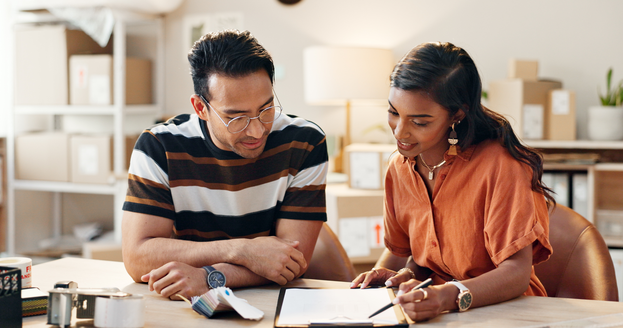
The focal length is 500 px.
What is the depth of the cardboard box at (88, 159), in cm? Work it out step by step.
Opposite edges: (90, 135), (90, 183)
Actual span ≈ 30.1 cm
Span in pixels = 183 - 135 = 48 px
Distance = focal length × actual span / span in pixels = 500 × 30.1 / 48 = 313.5 cm
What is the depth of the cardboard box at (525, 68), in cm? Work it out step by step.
Opposite edges: (508, 70), (537, 70)
Actual span ≈ 15.6 cm
Span in pixels = 537 - 508 = 29 px
Distance = focal length × actual span / span in pixels = 500 × 15.6 / 29 = 269.0 cm
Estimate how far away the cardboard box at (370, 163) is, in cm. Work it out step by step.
Opposite edges: (344, 148), (397, 148)
Actual span ≈ 28.6 cm
Span in pixels = 397 - 344 = 53 px
Distance = focal length × actual span / span in pixels = 500 × 28.6 / 53 = 269.8 cm
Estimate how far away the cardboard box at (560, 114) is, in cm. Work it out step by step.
Opposite edges: (560, 89), (560, 140)
Actual span ≈ 26.7 cm
Span in pixels = 140 - 89 = 51 px
Distance = focal length × actual span / span in pixels = 500 × 26.7 / 51 = 261.8 cm
